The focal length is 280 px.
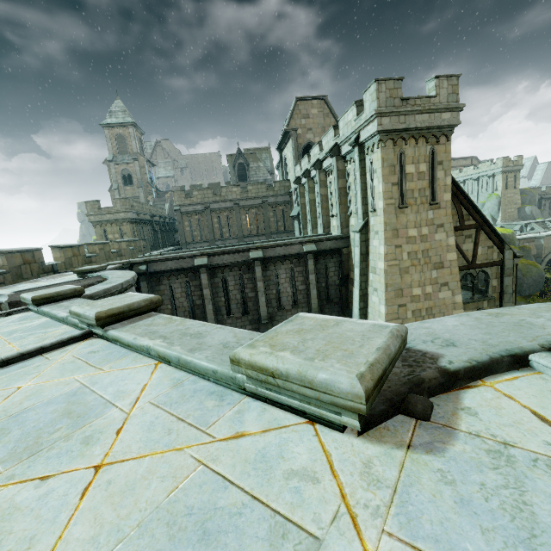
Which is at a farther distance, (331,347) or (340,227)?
(340,227)

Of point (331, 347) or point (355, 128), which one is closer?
point (331, 347)

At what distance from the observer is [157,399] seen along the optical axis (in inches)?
83.9

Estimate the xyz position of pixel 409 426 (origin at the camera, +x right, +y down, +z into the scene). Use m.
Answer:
(0.77, 0.87, 1.58)

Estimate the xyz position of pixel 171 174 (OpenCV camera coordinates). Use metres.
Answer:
(-28.85, -28.14, 76.62)

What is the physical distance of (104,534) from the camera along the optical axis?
118 cm

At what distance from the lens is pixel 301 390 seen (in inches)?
63.3

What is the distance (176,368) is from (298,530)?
1.81 meters

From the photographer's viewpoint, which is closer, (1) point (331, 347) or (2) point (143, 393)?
(1) point (331, 347)

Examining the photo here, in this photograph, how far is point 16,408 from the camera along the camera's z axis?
2236 mm

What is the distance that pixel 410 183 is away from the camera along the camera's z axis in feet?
42.5

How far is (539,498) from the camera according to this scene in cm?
113

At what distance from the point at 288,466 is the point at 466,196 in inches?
732

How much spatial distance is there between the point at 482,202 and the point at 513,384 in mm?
61357

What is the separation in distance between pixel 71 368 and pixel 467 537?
3369 millimetres

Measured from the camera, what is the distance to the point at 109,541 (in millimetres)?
1154

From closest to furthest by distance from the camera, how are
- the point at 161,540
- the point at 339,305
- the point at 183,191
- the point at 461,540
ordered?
the point at 461,540 → the point at 161,540 → the point at 339,305 → the point at 183,191

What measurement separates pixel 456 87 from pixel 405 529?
16.4m

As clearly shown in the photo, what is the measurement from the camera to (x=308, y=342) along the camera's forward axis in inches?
75.7

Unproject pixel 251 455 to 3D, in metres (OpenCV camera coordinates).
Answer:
(-0.13, 0.98, 1.50)

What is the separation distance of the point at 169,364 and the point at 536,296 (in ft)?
128

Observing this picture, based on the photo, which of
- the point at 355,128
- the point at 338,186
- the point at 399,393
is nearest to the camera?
the point at 399,393

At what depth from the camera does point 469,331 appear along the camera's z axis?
2.38 metres
